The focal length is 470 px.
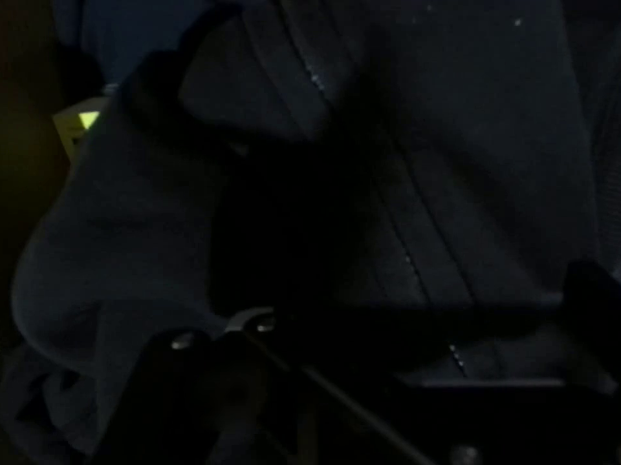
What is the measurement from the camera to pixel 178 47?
308 mm

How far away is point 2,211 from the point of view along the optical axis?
0.249 m

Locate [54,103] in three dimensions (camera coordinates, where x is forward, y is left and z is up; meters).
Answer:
(0.305, 0.155, 0.079)

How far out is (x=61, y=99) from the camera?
310mm

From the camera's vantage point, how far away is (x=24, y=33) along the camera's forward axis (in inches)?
11.11

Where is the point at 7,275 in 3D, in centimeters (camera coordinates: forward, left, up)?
(23.8, 14.2, -2.0)

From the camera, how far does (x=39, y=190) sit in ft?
0.922

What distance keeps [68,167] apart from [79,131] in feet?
0.085

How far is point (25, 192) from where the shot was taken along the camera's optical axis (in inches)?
10.60

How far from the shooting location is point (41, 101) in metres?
0.293

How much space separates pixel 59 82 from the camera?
0.309m

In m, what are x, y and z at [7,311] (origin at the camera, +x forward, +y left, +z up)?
(0.231, 0.138, -0.036)

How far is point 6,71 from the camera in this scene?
10.60 inches

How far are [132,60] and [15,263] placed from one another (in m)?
0.147
